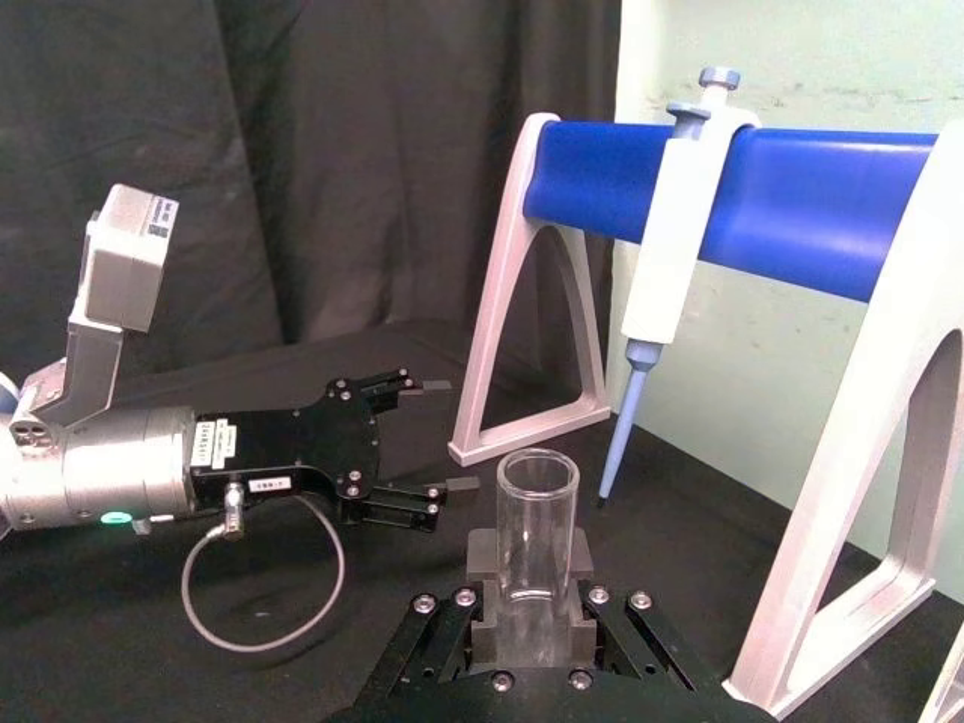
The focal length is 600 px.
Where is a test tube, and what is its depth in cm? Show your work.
Location: (536, 478)
Edge pixels: (499, 557), (570, 558)
Size in pixels = √((570 - 499)² + (558 - 557)²) = 71 px
True size ≈ 1.7 cm
Depth = focal length × true size / size in pixels = 600 × 1.7 / 71 = 14.4 cm
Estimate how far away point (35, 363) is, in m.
0.616
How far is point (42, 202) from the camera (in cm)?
56.3
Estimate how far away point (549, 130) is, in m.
0.420
